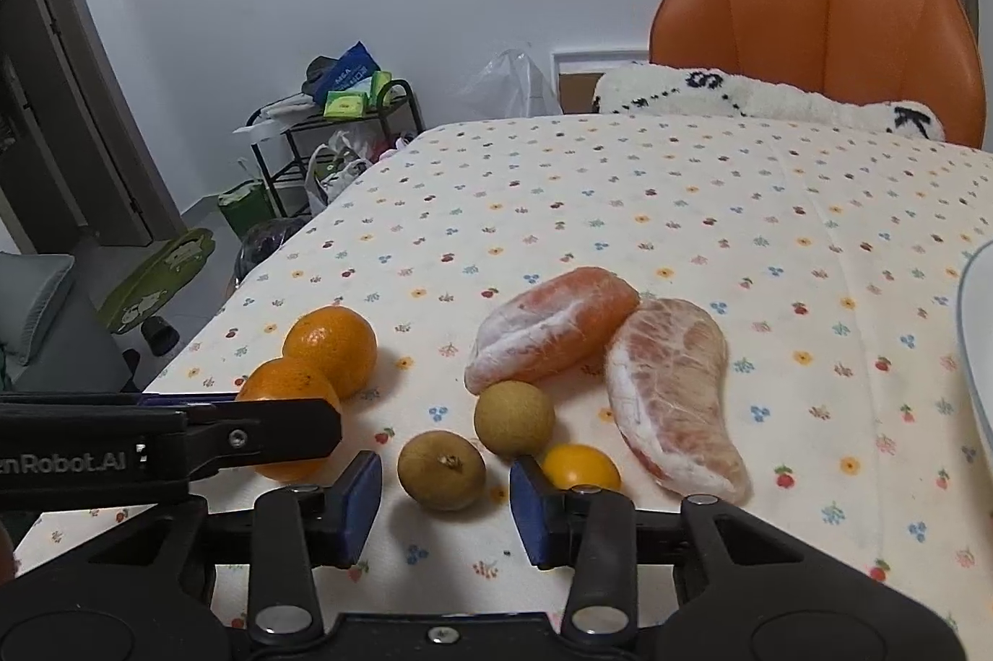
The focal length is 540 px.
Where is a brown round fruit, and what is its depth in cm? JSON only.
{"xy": [443, 470], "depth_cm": 16.1}
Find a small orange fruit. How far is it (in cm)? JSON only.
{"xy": [581, 466], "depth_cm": 14.8}
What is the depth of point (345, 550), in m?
0.095
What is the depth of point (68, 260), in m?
1.202
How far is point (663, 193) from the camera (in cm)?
29.2
